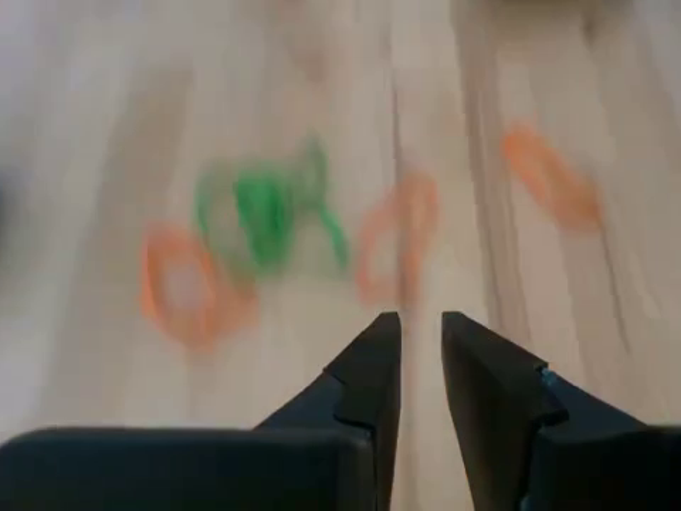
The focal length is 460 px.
- the point at (239,395) distance from lens (cm): 23.4
- measured depth of the point at (661,415) (cm): 20.9
- distance the point at (239,395) to the point at (483,317) (cm): 13.2
- which farther the point at (420,84) vs the point at (515,246): point at (420,84)
- deeper object, the point at (135,192) vs the point at (483,317): point at (135,192)
- the point at (244,273) range from camera (cm): 26.1
- the point at (420,84) to the point at (515,246) dist (cm): 13.2
